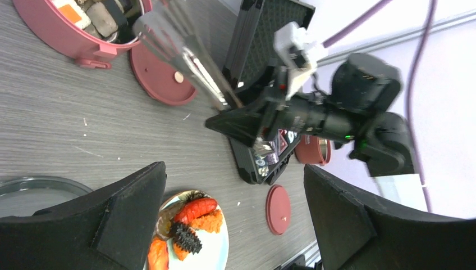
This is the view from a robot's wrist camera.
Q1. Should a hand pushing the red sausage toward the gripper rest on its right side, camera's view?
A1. no

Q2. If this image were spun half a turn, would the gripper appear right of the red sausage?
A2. no

